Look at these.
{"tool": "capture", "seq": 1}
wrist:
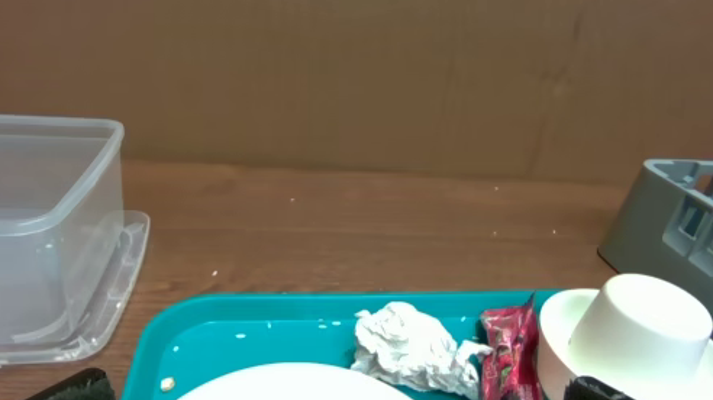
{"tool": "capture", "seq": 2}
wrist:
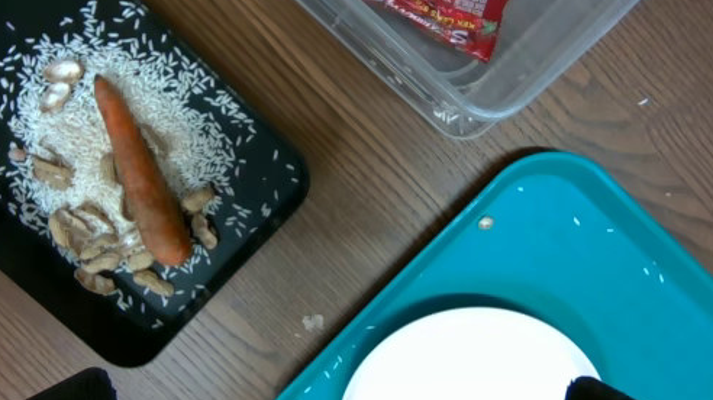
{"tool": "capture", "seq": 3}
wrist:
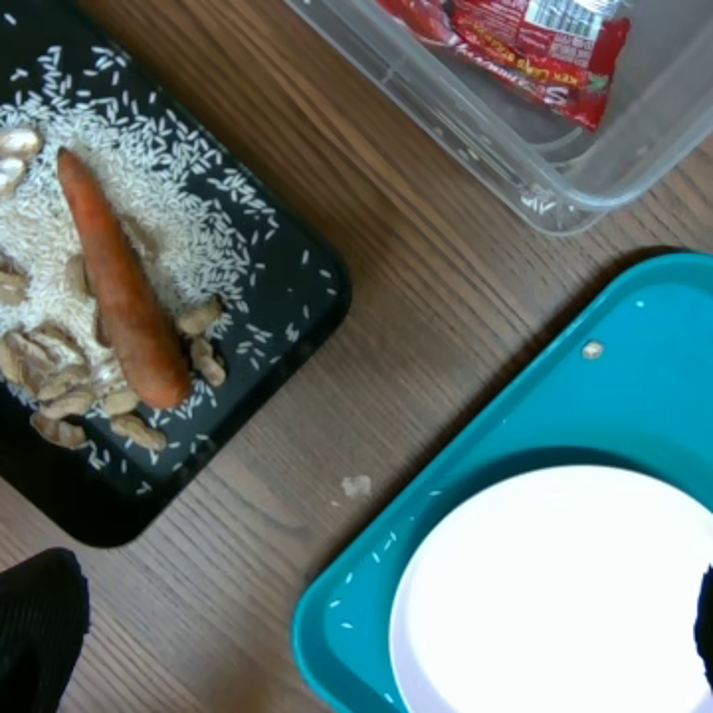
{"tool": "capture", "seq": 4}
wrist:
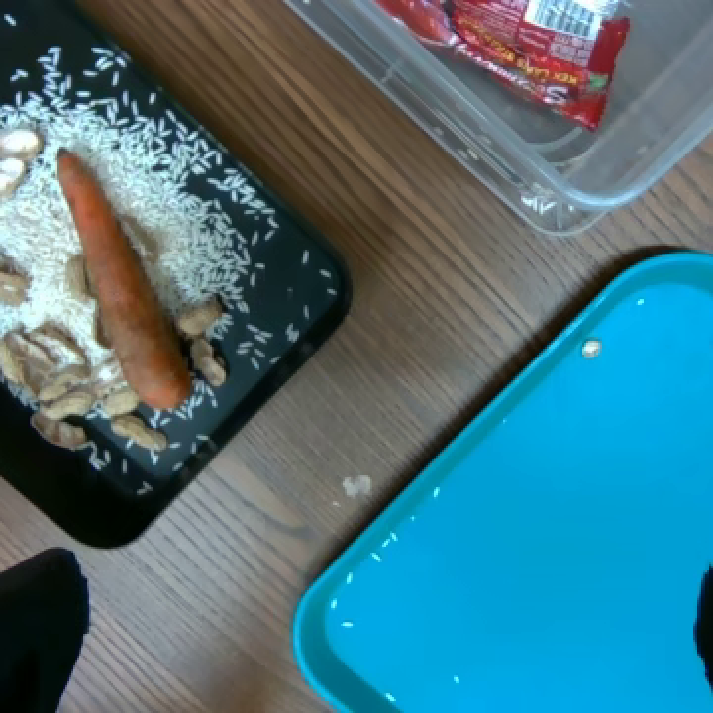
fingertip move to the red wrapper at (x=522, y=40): Right: 2 inches / up: 3 inches / forward: 9 inches.
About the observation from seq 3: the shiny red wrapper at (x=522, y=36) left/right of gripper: Right.
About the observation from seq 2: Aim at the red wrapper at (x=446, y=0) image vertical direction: Up.
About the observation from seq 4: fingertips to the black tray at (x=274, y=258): 9 inches.
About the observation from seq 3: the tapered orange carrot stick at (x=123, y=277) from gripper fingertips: 10 inches.
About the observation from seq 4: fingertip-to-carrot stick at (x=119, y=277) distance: 10 inches.
